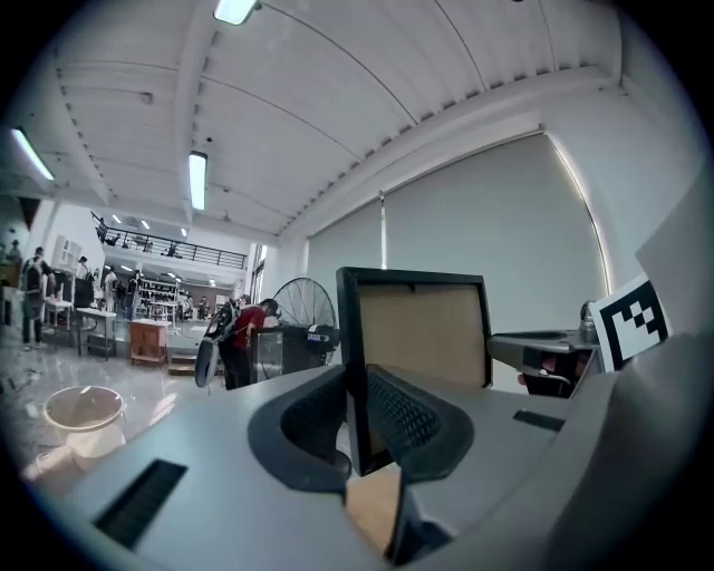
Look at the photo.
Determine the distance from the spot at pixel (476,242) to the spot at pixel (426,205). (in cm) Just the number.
64.0
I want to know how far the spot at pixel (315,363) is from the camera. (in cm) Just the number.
108.8
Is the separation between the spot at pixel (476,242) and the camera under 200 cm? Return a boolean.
True
